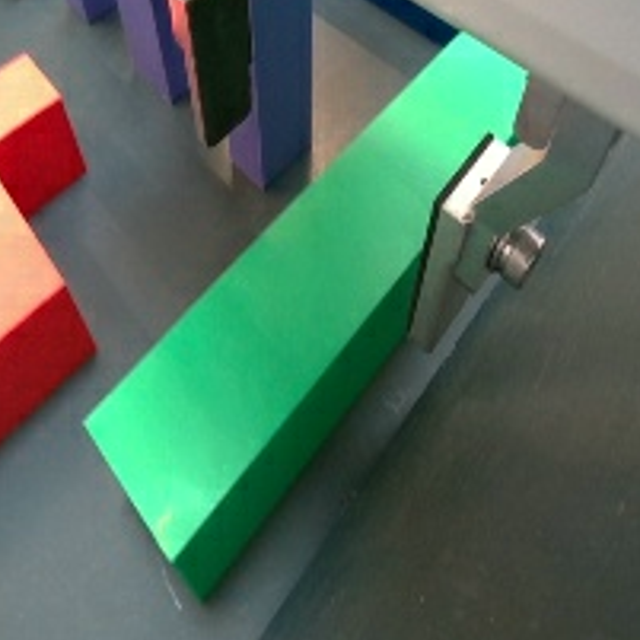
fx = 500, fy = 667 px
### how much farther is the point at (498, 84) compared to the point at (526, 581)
84 millimeters

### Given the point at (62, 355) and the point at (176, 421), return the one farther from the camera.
the point at (62, 355)

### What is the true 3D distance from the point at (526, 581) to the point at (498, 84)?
132 millimeters

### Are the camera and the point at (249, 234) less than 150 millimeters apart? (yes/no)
no

